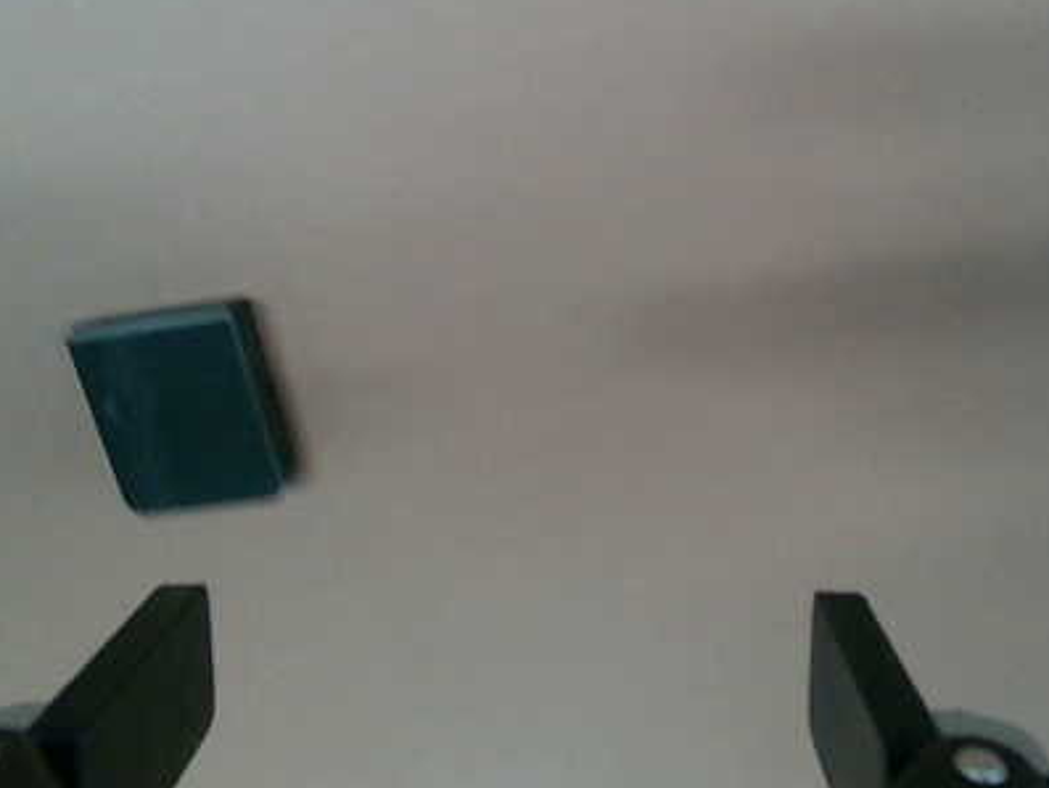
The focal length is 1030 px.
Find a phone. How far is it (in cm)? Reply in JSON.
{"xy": [180, 403], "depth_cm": 40.2}
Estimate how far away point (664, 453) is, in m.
0.404
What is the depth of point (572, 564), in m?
0.424
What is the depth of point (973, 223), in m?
0.364
